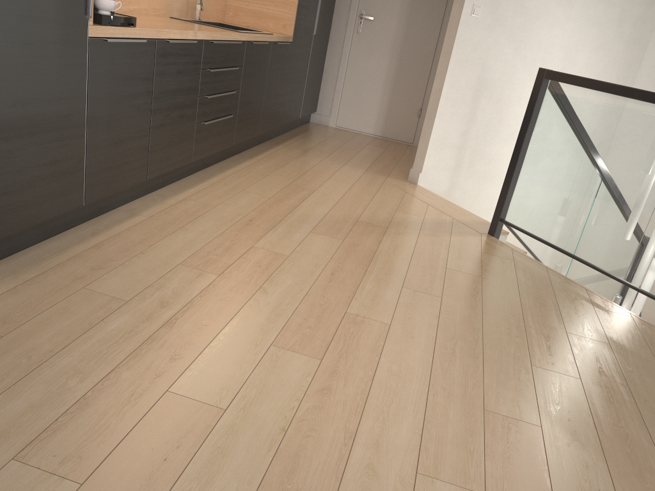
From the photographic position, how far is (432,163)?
4.30m

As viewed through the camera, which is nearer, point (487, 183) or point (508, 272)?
point (508, 272)

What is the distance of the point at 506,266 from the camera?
3037 millimetres

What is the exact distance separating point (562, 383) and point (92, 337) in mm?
1608

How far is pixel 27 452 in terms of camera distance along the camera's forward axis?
4.30ft

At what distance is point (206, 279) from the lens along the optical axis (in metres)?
2.27

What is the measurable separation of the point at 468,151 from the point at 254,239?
235cm

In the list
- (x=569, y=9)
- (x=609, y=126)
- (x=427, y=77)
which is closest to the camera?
(x=609, y=126)

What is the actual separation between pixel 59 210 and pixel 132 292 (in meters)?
0.53

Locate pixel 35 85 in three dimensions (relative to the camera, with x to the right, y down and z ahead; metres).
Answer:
(-1.02, -0.56, 1.98)

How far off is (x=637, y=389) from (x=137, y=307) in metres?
1.84

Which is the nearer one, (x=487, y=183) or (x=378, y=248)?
(x=378, y=248)

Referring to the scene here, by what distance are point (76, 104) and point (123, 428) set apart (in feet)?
4.47

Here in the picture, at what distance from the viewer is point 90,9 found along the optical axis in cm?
214

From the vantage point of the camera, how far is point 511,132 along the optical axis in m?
4.60

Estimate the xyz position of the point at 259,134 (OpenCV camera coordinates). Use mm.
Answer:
(-527, -858, 4386)

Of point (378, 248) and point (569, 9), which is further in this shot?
point (569, 9)

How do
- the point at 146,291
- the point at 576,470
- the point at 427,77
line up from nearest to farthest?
the point at 576,470 → the point at 146,291 → the point at 427,77

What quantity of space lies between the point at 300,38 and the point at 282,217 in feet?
7.59

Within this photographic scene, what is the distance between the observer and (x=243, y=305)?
2129 mm

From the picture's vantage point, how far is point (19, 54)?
6.16 ft

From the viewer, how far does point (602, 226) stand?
289cm

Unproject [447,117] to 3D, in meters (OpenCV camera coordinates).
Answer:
(0.88, -0.94, 4.18)
